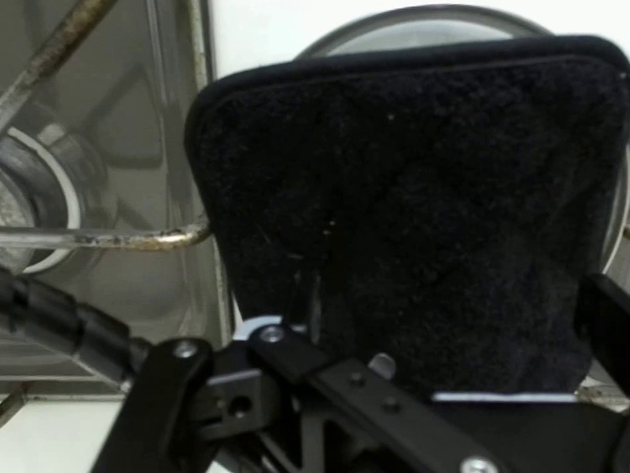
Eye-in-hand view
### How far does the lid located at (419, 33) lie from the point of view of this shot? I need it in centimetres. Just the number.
17.4

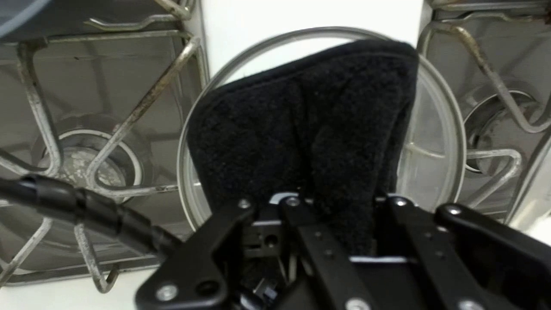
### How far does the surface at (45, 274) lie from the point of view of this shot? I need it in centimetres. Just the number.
30.1

